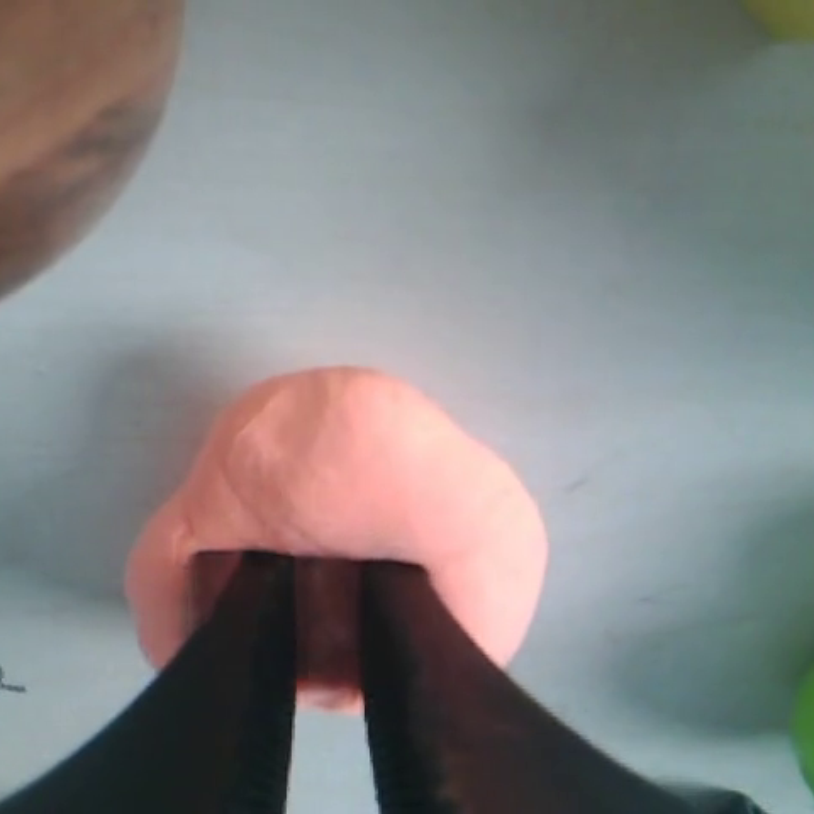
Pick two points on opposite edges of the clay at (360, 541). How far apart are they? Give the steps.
Physical size: about 5.3 cm
Opposite edges: (172, 496), (541, 586)
Apparent size = sqrt((541 - 172)^2 + (586 - 496)^2) = 380 px
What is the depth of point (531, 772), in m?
0.065
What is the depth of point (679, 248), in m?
0.125
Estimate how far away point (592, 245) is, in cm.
12.5
